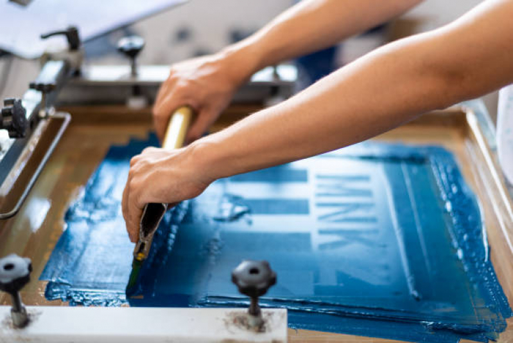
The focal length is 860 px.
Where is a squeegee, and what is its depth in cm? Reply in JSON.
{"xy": [155, 208], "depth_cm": 112.6}
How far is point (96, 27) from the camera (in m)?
1.58
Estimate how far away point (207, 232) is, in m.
1.23
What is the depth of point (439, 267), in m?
1.17
